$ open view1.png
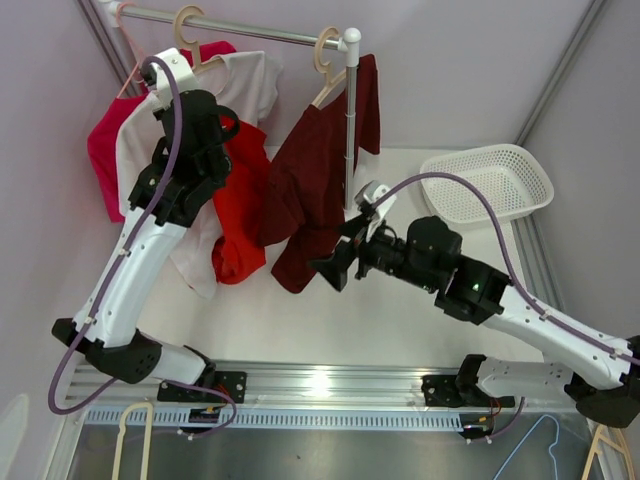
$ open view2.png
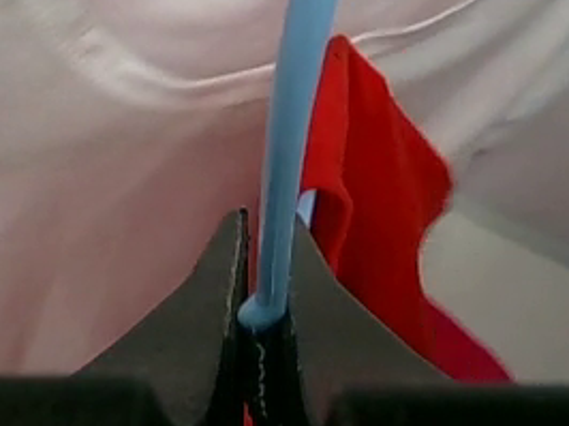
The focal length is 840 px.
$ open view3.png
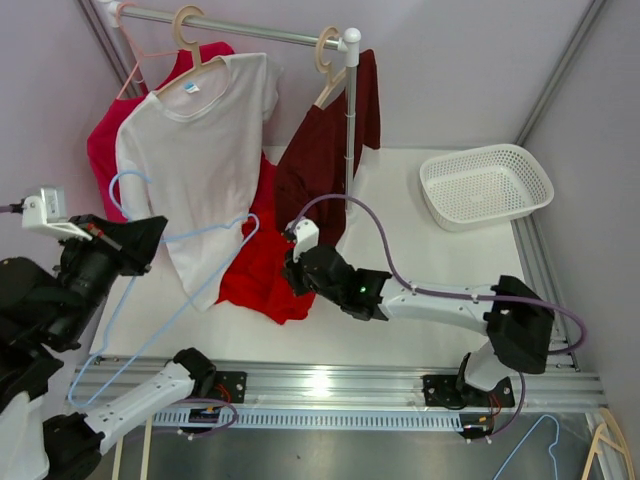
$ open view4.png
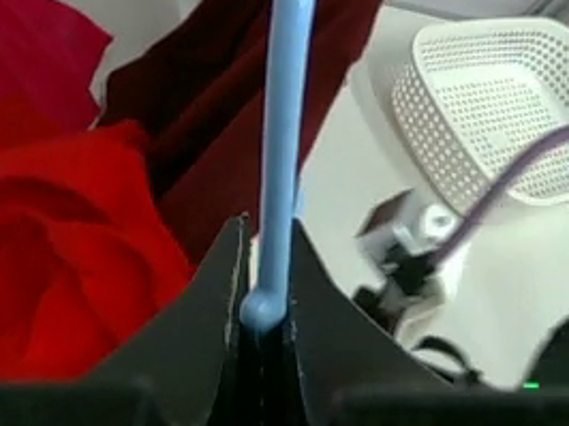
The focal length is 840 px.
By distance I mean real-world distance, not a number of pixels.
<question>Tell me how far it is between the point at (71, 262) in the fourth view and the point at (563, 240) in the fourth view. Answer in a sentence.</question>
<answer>My estimate is 64.5 centimetres.</answer>
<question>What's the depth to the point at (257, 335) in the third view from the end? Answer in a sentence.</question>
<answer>I'd say 9.5 centimetres.</answer>
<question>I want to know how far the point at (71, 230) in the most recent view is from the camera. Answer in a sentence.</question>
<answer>It's roughly 53.9 centimetres from the lens.</answer>
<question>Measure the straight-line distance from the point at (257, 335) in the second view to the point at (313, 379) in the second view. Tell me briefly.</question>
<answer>Just about 1.8 centimetres.</answer>
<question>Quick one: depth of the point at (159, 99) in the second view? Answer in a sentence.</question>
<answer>It's about 30.4 centimetres away.</answer>
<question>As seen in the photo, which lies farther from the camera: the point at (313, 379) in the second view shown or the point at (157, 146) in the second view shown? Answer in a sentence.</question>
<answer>The farther one is the point at (157, 146) in the second view shown.</answer>
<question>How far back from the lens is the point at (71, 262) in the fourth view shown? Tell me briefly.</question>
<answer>Maybe 53.6 centimetres.</answer>
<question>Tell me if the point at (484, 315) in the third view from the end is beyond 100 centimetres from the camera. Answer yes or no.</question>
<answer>no</answer>
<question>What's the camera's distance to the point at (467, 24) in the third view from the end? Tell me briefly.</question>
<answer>Approximately 34.9 centimetres.</answer>
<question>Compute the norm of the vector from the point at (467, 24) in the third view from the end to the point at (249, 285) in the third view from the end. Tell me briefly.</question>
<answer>Around 26.7 centimetres, point to point.</answer>
